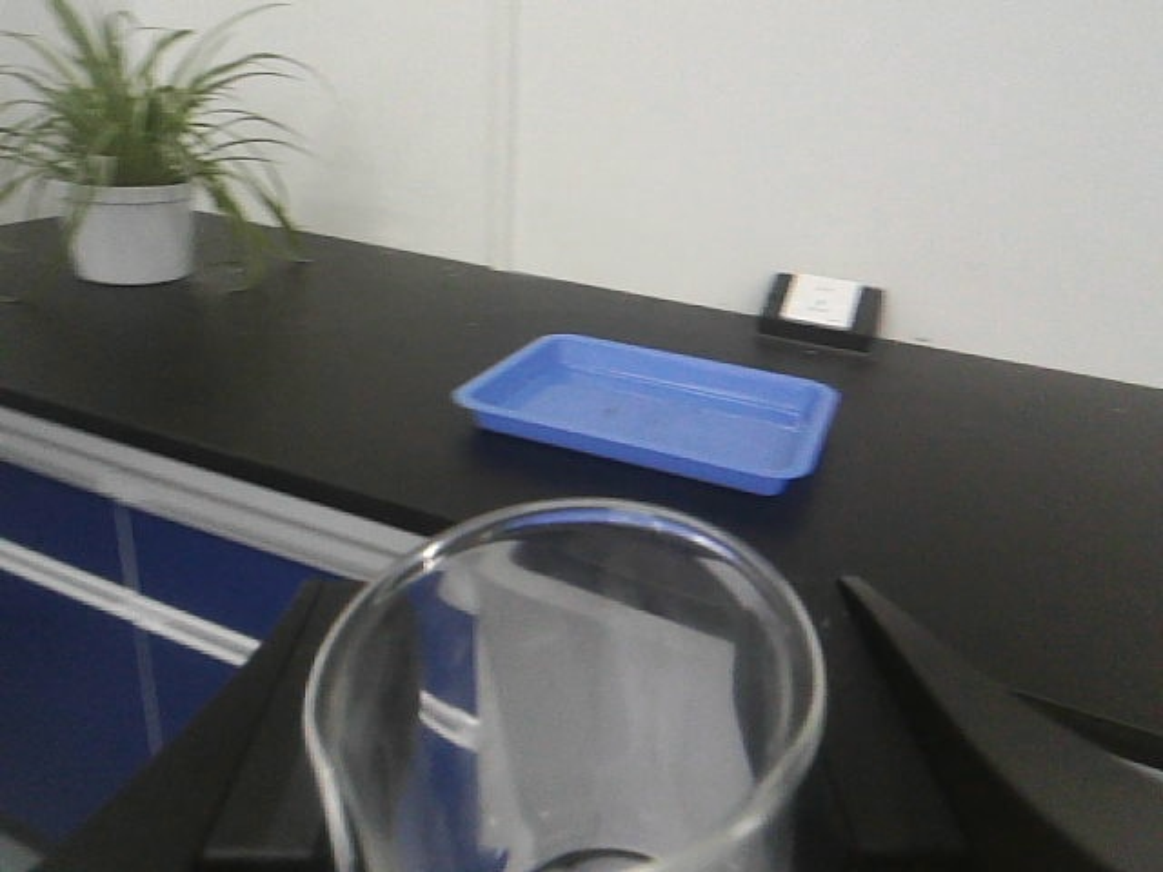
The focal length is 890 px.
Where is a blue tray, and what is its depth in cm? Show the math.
Pixel: (740, 427)
Endpoints: (491, 367), (820, 445)
Size in pixels = sqrt((820 - 491)^2 + (445 - 367)^2) = 338 px
Physical size: about 33.5 cm
Distance from the camera = focal length * physical size / size in pixels = 890 * 33.5 / 338 = 88.2 cm
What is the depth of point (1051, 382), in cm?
111.0
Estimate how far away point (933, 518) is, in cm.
75.1
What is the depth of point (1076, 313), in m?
1.144
